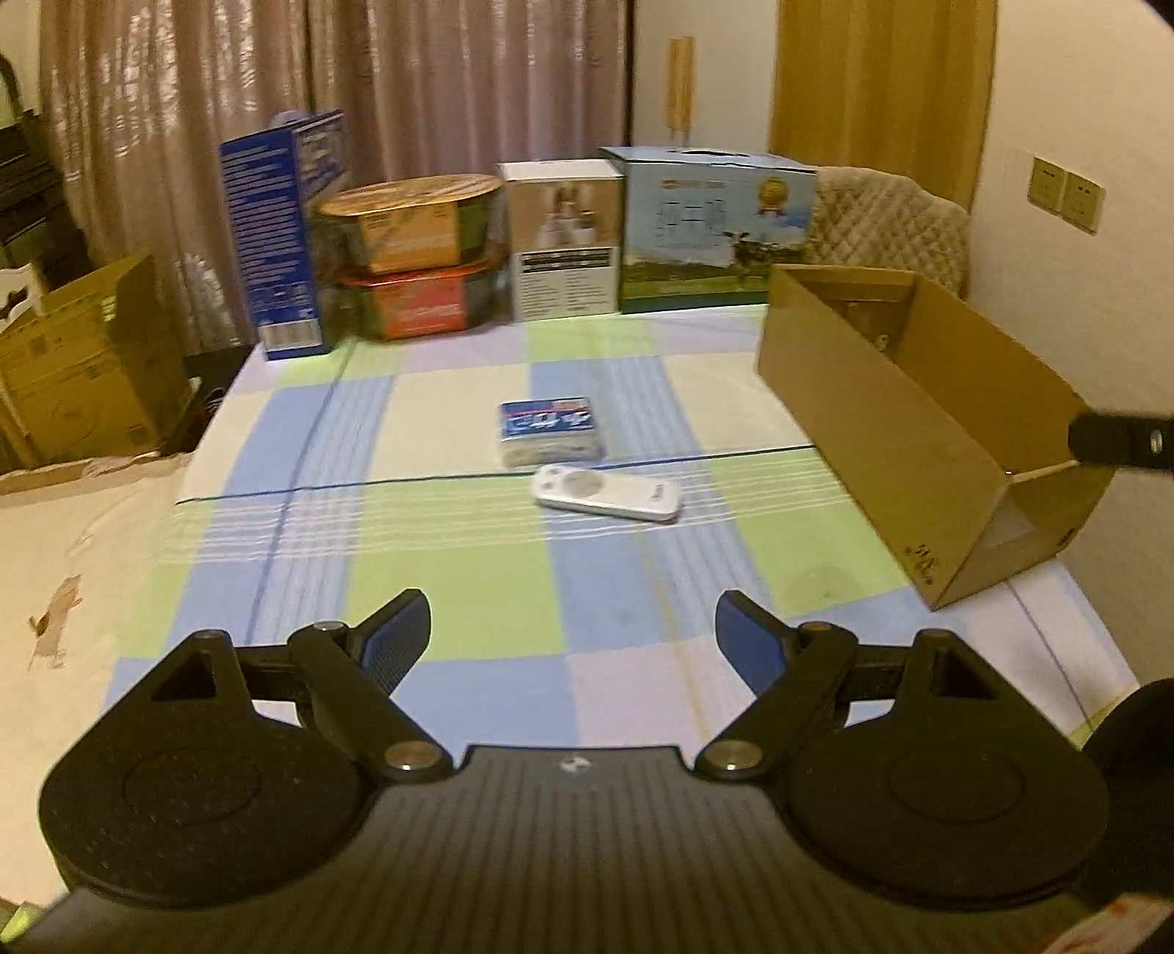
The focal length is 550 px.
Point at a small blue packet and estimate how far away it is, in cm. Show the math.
Pixel: (550, 431)
Opposite edges: (500, 436), (597, 426)
Span in pixels = sqrt((597 - 500)^2 + (436 - 426)^2) = 98 px
Real span: about 7.9 cm
Depth = focal length * real span / span in pixels = 550 * 7.9 / 98 = 44.3 cm
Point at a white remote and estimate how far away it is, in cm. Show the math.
Pixel: (608, 496)
Opposite edges: (532, 483), (681, 503)
Span in pixels = sqrt((681 - 532)^2 + (503 - 483)^2) = 150 px
Real span: about 11.6 cm
Depth = focal length * real span / span in pixels = 550 * 11.6 / 150 = 42.5 cm
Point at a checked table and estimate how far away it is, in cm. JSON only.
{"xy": [470, 586], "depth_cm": 36.1}
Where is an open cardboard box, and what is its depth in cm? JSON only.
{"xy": [902, 433], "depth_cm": 34.7}
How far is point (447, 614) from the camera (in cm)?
34.2
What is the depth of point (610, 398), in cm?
53.3
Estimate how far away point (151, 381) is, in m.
0.934
